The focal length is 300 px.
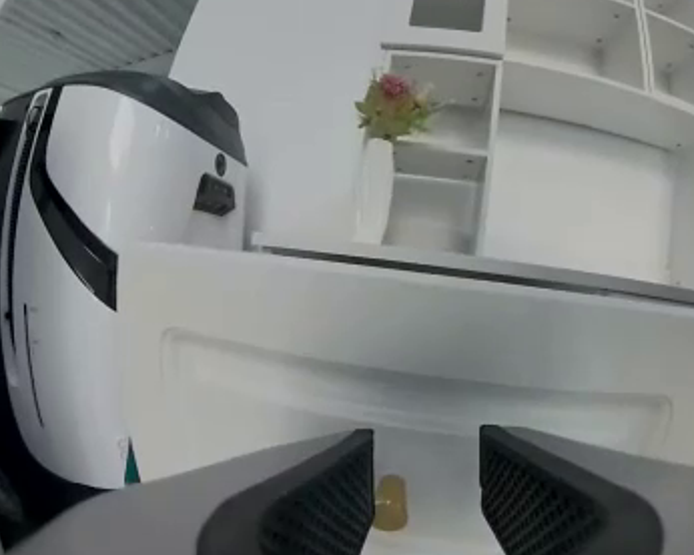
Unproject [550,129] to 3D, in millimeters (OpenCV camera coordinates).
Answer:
(598, -475, 740)

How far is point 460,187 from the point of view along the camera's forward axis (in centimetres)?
83.2

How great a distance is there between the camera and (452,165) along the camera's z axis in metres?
0.695

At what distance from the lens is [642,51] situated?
44.6cm

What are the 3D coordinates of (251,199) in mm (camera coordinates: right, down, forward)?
(-325, -260, 1031)

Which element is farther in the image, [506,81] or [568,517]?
[506,81]

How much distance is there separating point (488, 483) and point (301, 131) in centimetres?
106.1

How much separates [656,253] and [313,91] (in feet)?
4.111

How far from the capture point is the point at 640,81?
469mm

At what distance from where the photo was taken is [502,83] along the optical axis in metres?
0.650

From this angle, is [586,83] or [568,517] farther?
[586,83]

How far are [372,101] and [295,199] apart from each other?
48.1 cm

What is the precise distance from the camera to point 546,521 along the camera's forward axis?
0.195 feet

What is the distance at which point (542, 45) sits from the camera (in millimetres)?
718

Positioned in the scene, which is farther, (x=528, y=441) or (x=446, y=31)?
(x=446, y=31)

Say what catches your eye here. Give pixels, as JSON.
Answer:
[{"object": "small brass knob", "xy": [388, 505]}]

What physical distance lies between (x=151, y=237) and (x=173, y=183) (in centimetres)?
11.3

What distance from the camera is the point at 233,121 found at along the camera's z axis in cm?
75.6
